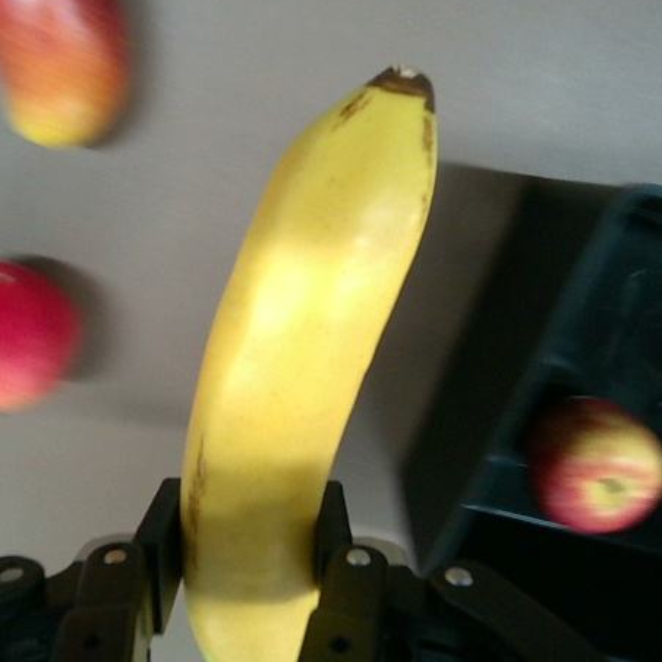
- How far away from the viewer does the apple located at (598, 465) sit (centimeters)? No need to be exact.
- roughly 31 cm
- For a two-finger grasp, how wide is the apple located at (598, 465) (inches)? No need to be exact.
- roughly 3 in
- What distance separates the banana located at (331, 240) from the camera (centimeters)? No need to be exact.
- roughly 12 cm
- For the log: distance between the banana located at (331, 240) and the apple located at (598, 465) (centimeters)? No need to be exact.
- roughly 26 cm
